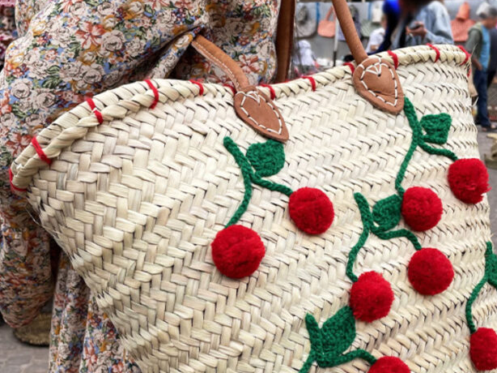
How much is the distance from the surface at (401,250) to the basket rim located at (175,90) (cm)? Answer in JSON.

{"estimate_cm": 28.9}

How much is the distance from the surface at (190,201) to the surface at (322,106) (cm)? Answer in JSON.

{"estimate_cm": 18.5}

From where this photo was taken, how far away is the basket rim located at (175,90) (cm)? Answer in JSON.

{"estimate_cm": 82.0}

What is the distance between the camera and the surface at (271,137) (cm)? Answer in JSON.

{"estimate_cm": 85.8}

